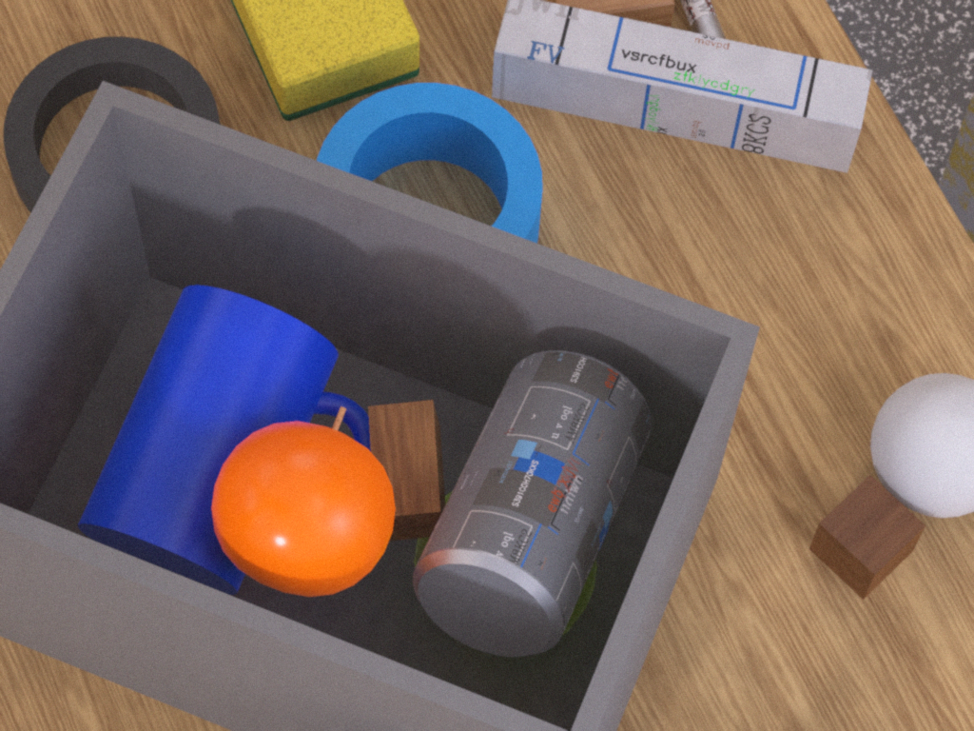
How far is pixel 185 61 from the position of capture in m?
1.299

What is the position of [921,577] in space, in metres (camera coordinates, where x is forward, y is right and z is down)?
(1.223, 0.202, 0.099)

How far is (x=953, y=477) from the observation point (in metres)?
1.183

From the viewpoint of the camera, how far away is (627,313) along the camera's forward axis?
1.101m

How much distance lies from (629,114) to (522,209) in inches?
3.83

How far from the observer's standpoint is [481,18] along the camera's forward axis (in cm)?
134.1

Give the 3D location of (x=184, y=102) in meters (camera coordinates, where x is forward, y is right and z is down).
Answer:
(1.289, -0.149, -0.129)

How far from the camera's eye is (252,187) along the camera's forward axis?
44.81 inches

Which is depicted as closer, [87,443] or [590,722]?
[590,722]

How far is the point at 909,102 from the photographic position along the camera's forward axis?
2.314m

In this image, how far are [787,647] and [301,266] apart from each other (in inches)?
11.14

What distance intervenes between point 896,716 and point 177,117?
421 mm

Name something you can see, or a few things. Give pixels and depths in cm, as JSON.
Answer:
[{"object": "mug", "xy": [199, 422], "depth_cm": 109.2}, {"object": "cube", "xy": [866, 537], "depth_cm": 119.3}]

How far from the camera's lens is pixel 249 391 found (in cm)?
109.8

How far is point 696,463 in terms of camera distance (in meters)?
1.060

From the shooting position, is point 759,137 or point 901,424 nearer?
point 901,424

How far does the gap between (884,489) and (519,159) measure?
233 mm

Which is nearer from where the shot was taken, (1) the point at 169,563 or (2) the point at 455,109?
(1) the point at 169,563
